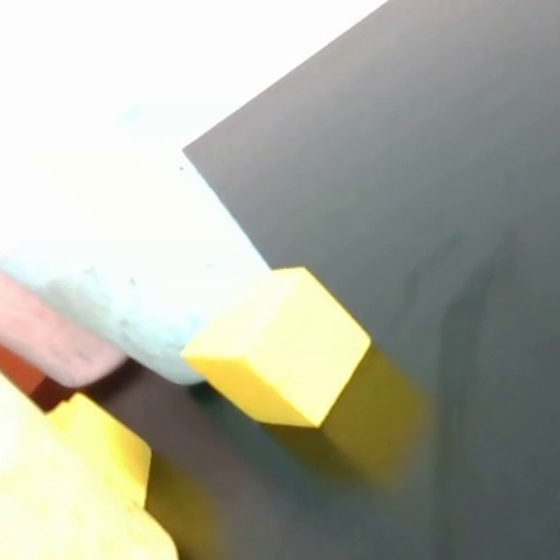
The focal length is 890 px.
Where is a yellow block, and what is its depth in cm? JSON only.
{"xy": [282, 352], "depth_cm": 23.2}
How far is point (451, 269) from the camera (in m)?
0.253
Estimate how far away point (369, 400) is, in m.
0.235
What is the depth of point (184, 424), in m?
0.289
